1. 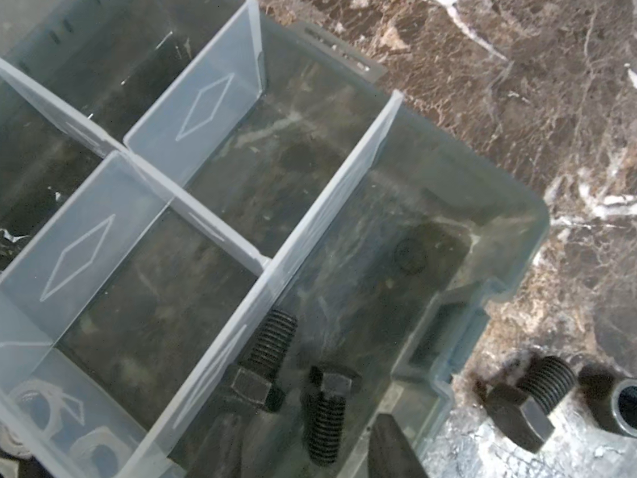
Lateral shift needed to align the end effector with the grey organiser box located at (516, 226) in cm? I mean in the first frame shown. 7.7 right
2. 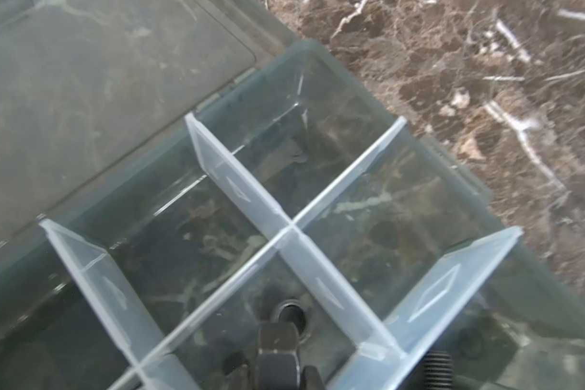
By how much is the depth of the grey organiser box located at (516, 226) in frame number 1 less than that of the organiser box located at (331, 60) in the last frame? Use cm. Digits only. 2.7
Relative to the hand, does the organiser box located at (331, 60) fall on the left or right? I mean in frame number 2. right
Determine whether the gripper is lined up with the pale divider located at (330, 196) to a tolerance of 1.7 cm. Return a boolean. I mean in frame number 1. False
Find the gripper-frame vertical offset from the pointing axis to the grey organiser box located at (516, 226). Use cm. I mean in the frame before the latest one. 2.3 up
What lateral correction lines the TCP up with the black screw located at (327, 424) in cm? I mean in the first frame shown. 0.8 right
